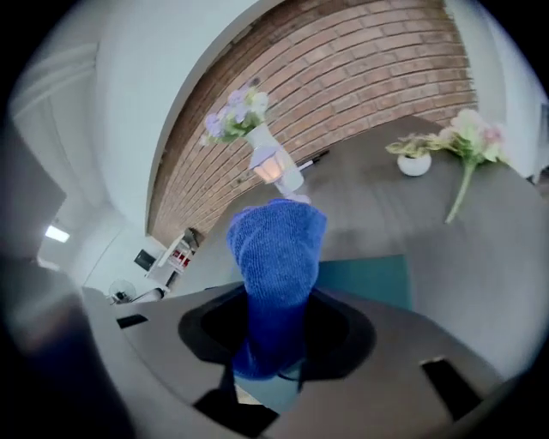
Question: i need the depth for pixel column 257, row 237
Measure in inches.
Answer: 3.5 inches

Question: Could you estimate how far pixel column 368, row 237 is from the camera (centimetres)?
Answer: 17.8 centimetres

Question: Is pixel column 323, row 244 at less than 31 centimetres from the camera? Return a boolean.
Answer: true

